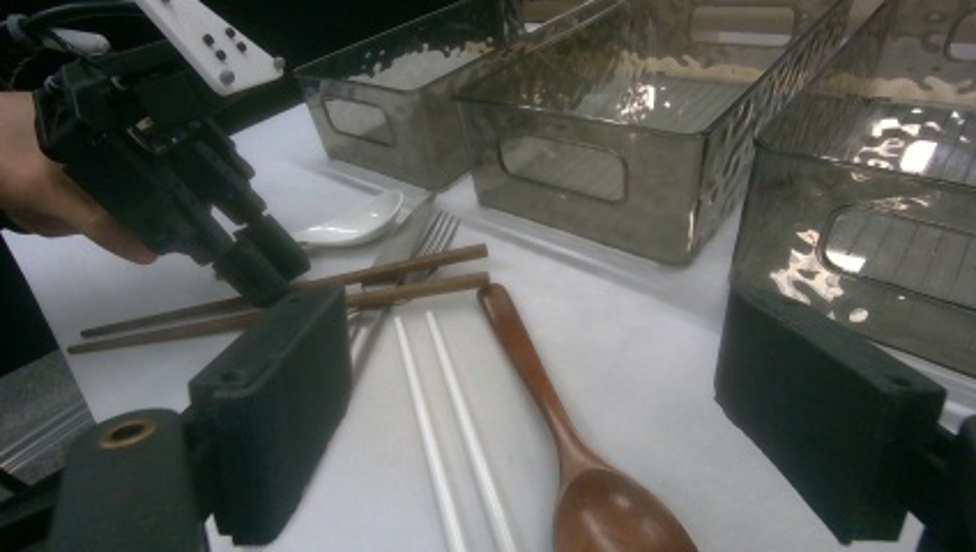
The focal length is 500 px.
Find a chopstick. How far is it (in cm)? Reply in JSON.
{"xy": [380, 272], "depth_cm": 28.8}
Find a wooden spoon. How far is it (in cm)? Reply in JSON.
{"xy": [611, 516], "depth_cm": 15.6}
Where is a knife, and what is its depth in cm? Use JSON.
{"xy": [401, 247], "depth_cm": 30.8}
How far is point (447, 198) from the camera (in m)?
0.359
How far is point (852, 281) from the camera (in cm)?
19.6
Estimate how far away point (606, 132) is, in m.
0.239
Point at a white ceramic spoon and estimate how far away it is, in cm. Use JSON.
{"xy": [360, 224], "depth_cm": 33.5}
